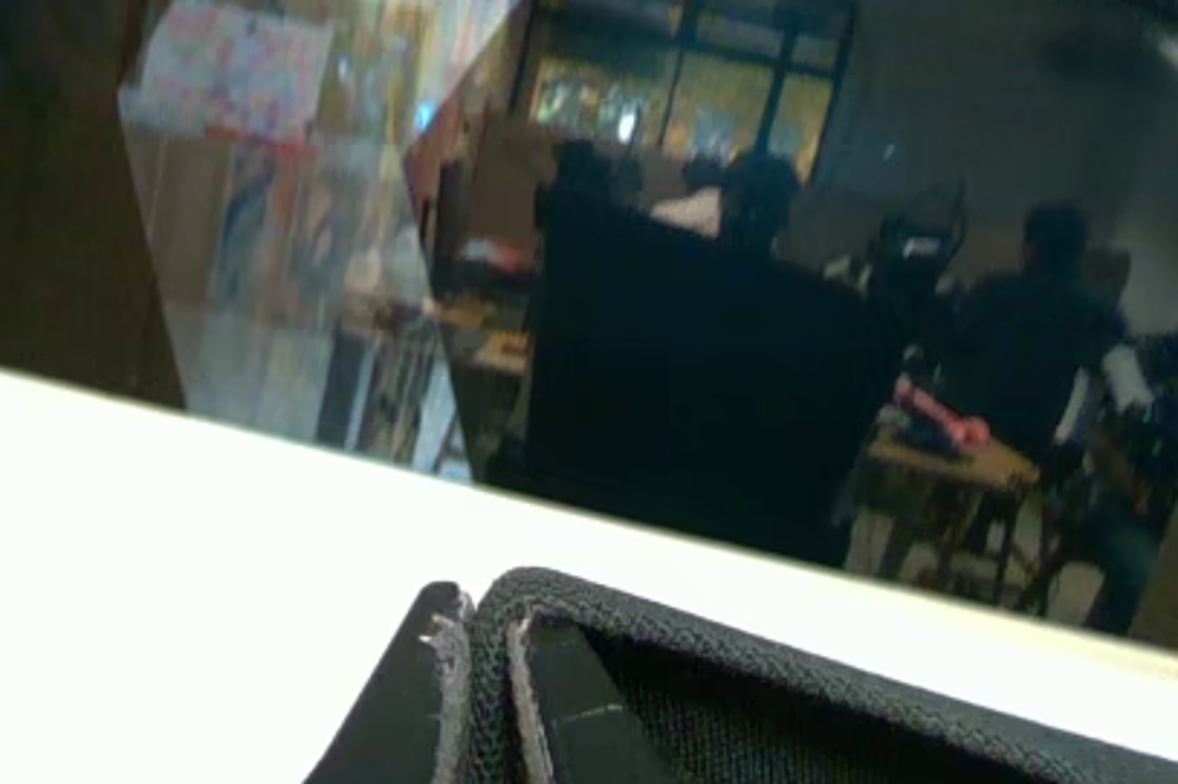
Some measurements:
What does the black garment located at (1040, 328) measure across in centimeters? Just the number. 8.5
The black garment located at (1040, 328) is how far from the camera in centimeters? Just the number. 60.2
